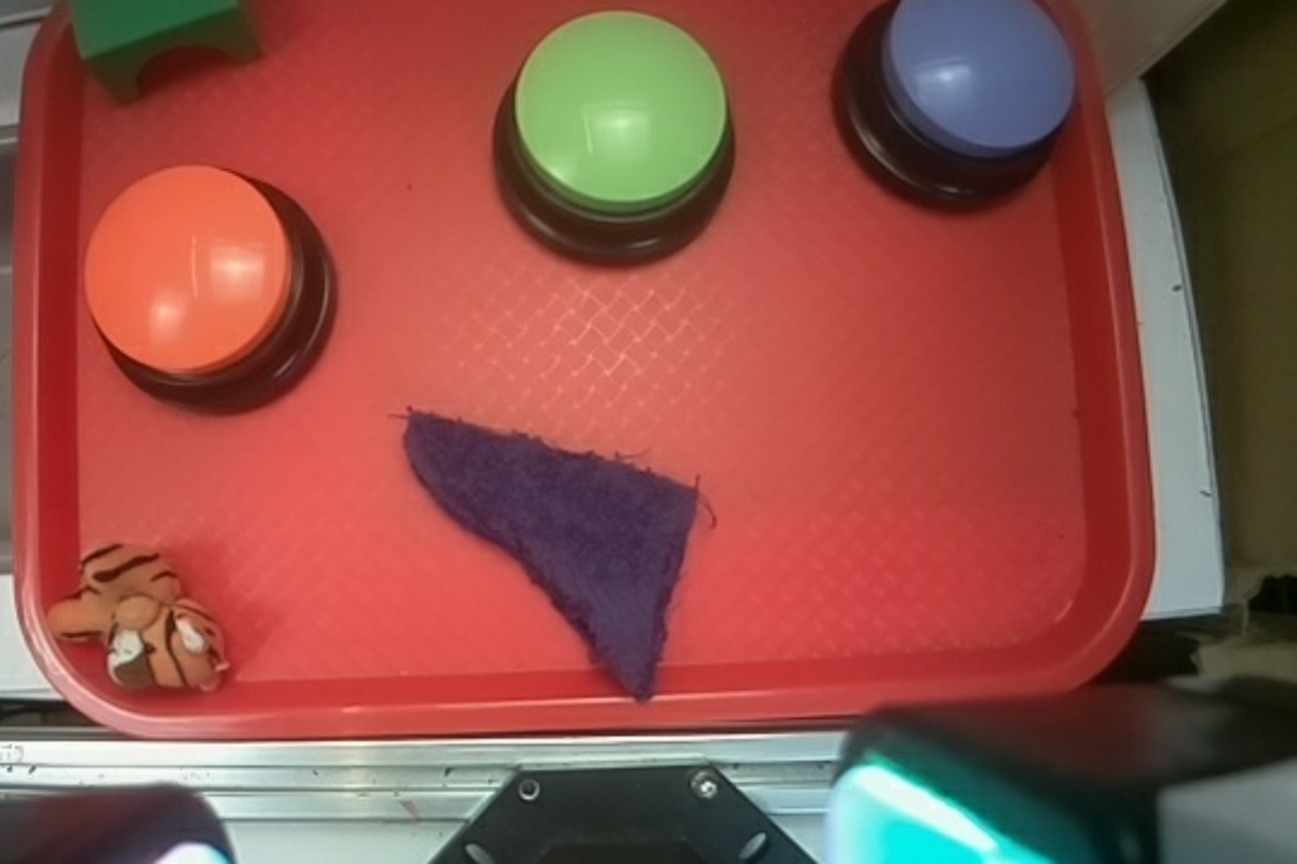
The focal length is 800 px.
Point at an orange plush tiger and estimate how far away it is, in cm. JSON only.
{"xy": [143, 619], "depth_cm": 26.6}
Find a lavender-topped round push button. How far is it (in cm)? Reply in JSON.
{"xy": [978, 63], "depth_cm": 26.3}
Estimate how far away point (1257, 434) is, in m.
0.283
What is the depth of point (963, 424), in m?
0.297
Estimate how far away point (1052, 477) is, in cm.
29.7
